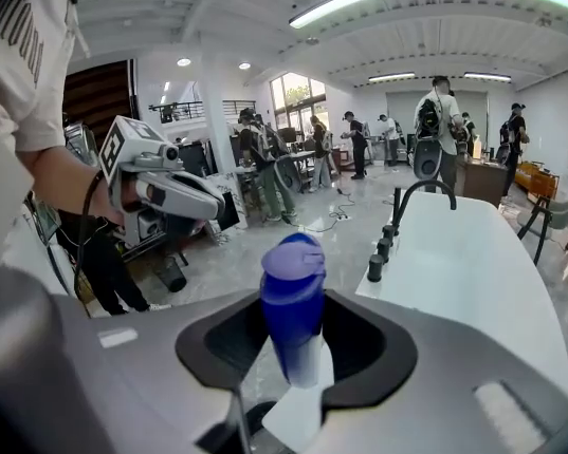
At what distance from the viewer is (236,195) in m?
1.985

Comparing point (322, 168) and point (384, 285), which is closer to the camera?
point (384, 285)

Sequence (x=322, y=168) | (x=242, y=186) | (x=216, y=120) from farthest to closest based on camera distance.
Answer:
(x=322, y=168), (x=242, y=186), (x=216, y=120)

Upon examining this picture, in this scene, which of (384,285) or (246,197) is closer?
(384,285)

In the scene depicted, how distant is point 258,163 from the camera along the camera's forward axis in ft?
6.009

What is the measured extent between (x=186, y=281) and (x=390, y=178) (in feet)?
13.843

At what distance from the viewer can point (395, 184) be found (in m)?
2.780

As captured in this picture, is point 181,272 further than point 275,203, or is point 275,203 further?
point 275,203

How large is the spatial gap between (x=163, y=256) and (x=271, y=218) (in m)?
1.635

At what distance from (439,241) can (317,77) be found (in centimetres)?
451.9

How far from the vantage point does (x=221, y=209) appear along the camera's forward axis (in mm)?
202

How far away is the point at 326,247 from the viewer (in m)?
1.584

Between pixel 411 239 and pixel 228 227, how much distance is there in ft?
6.547

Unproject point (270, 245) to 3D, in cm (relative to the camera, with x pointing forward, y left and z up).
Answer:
(181.3, 15.7, -21.1)

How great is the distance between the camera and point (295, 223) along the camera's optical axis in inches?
85.14

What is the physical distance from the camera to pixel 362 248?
4.712 ft

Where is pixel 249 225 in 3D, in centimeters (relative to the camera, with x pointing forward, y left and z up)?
(236.1, 52.1, 2.1)

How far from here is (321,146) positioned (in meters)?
2.832

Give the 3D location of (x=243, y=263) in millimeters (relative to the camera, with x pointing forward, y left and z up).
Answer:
(1614, 413, -376)

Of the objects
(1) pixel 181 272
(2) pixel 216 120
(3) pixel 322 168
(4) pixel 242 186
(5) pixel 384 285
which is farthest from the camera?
(3) pixel 322 168

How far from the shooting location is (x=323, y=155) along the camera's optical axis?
295.8 cm

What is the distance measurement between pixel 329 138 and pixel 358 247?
2338 mm

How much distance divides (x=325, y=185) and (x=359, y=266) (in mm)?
2507
